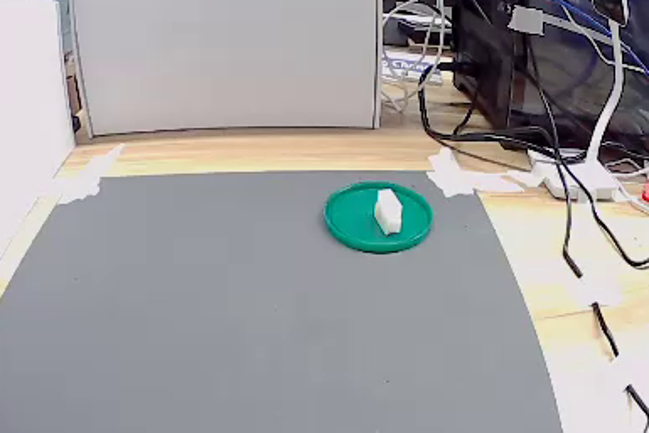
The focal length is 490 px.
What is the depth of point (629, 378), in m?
0.209
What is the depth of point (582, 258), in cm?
31.7
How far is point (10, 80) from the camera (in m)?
0.352
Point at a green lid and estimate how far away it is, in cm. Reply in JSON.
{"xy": [351, 209], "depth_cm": 38.3}
